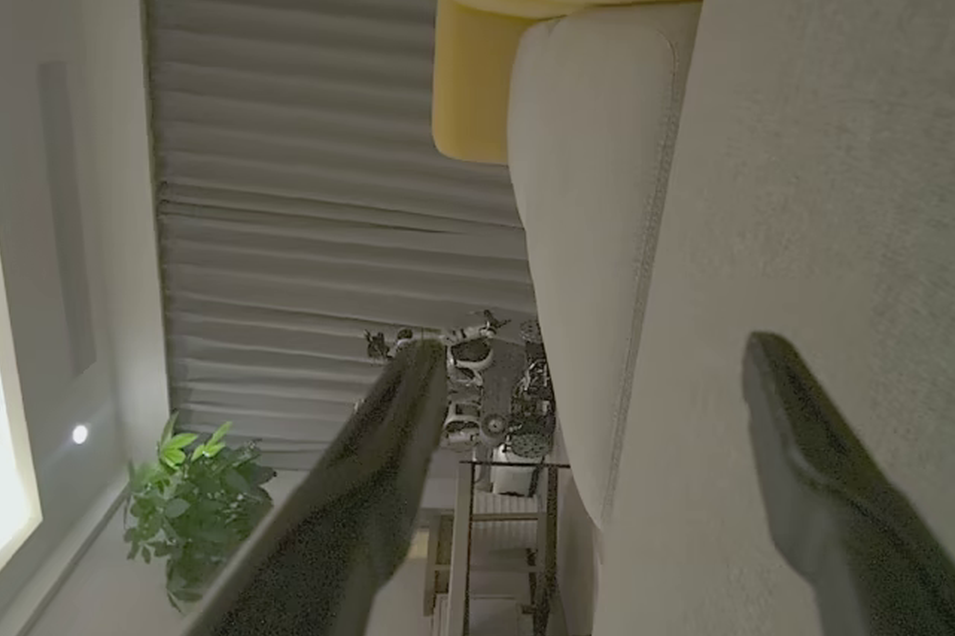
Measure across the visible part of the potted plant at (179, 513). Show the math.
Actual size ≈ 72.3 cm
Edge pixels: (142, 559), (237, 444)
Size in pixels = sqrt((237 - 142)^2 + (559 - 444)^2) = 149 px
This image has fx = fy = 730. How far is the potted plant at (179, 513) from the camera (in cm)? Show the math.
Distance from the camera = focal length * actual size / size in pixels = 730 * 72.3 / 149 = 354.2 cm
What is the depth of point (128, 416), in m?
4.116
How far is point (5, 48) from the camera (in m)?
2.921
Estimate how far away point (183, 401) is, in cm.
419.8
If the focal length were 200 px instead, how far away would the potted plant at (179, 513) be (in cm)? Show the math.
Distance from the camera = focal length * actual size / size in pixels = 200 * 72.3 / 149 = 97.0 cm
